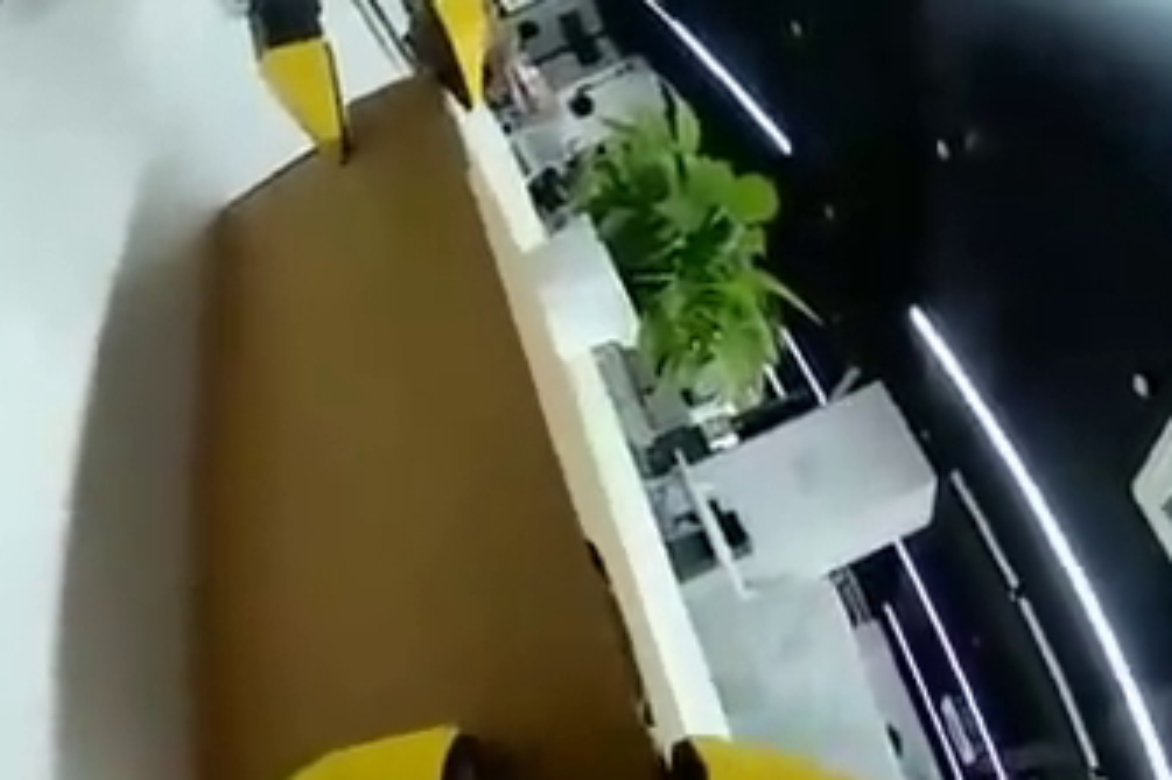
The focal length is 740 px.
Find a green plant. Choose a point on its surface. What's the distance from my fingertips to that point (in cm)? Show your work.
Where the fingertips would meet: pixel (606, 712), depth ≈ 12.8 cm
Green plant: pixel (680, 222), depth ≈ 77.5 cm
Ahead = object depth − fingertip depth = 77.5 − 12.8 = 64.7 cm
Right of the fingertips ≈ 13.5 cm
Down from the fingertips ≈ -26.2 cm
Distance = √(ahead² + right² + down²) = √(64.7² + 13.5² + (-26.2)²) = 71.1 cm
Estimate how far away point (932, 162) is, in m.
3.197
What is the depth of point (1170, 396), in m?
2.074
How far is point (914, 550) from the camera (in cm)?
543.7
